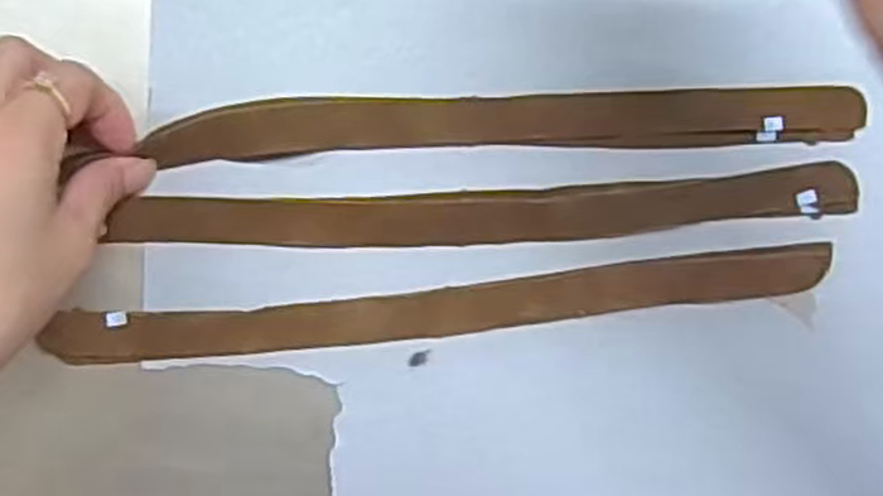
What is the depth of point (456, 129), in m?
0.380
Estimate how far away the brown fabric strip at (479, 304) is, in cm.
39.1
